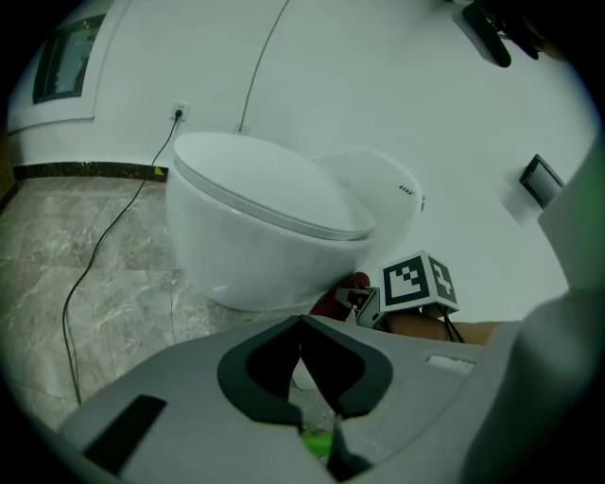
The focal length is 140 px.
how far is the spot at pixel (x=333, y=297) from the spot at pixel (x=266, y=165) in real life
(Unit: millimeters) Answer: Around 277 mm
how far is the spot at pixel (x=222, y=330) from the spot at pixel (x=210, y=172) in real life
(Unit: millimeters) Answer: Around 450 mm
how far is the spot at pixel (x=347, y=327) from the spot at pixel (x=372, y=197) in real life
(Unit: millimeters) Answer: Around 405 mm
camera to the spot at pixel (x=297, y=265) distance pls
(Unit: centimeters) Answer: Around 22.6 cm
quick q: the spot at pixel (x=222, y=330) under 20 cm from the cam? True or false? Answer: False
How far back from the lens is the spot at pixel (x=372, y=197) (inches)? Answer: Around 15.4 in
